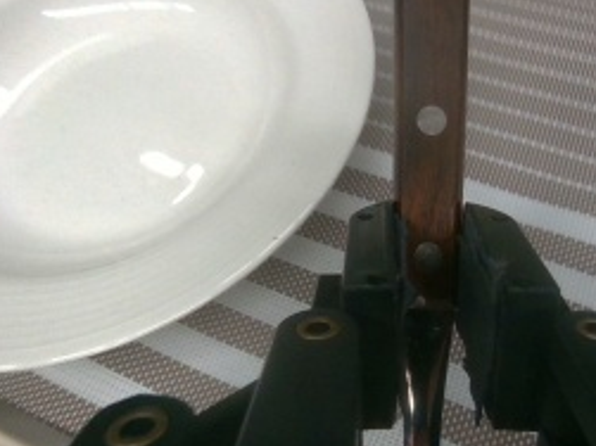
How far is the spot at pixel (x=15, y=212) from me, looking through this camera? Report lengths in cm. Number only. 21.1
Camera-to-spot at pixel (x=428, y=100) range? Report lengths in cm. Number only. 8.6
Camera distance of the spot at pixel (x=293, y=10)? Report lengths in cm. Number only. 20.7
